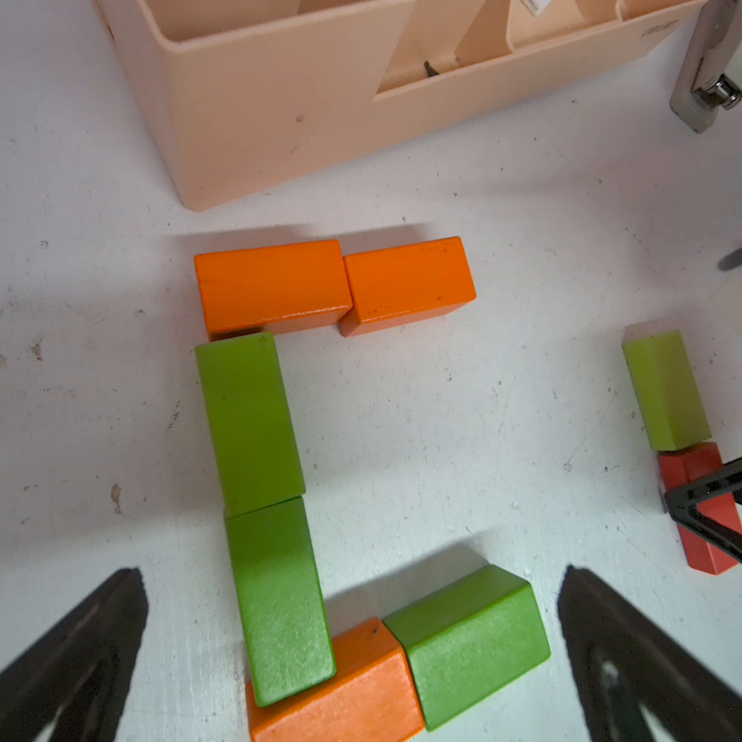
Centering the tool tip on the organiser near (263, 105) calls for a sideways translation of 2.8 cm to the left.
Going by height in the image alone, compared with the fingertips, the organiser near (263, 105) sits higher.
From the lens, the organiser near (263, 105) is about 14.3 cm away.
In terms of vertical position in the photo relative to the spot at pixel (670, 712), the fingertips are further up.
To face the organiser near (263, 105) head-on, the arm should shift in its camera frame up.
